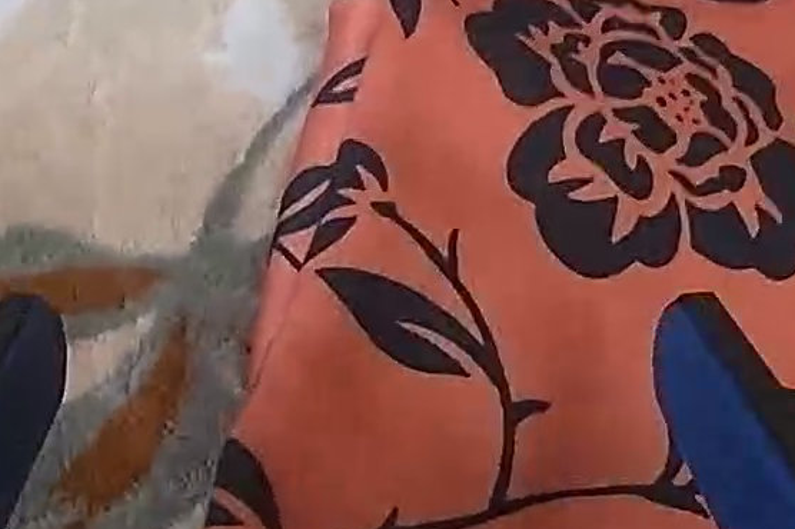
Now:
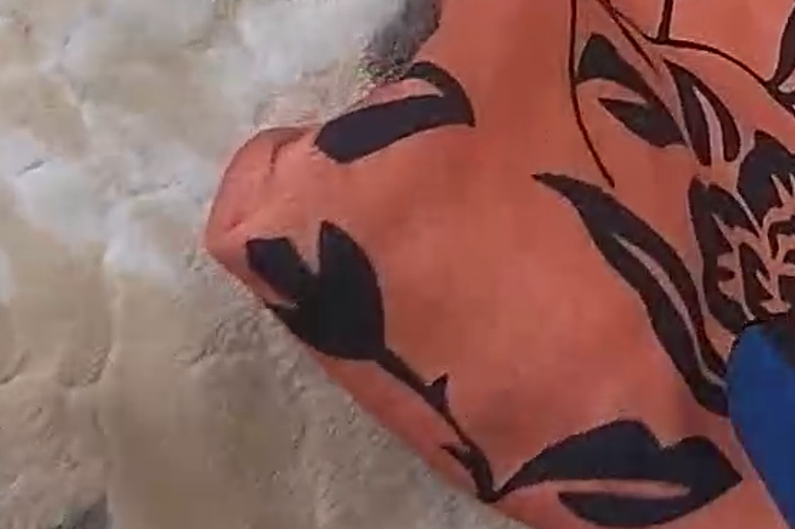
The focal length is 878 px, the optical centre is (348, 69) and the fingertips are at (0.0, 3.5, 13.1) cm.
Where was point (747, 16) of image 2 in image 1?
[606, 417]
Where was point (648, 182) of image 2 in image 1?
out of view
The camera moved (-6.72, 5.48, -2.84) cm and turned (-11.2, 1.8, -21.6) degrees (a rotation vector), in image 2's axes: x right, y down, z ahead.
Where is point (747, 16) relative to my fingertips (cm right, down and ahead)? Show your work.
In image 1: (606, 417)
Lens distortion: too large to triangulate
Estimated depth: about 17.7 cm
Right of the camera: about 8.7 cm
Down from the camera: about -1.1 cm
From the fingertips = (right, down, depth) - fingertips = (8.7, -1.1, 17.7) - (0.0, 3.5, 13.1) = (8.7, -4.6, 4.6) cm
Between the fingers? no
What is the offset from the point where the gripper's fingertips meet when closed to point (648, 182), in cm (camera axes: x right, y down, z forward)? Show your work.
In image 1: out of view, so can't triangulate
Estimated depth: about 13.1 cm
Right of the camera: about 4.7 cm
Down from the camera: about 1.8 cm
From the fingertips = (right, down, depth) - fingertips = (4.7, 1.8, 13.1) - (0.0, 3.5, 13.1) = (4.7, -1.7, 0.0) cm
Between the fingers? maybe
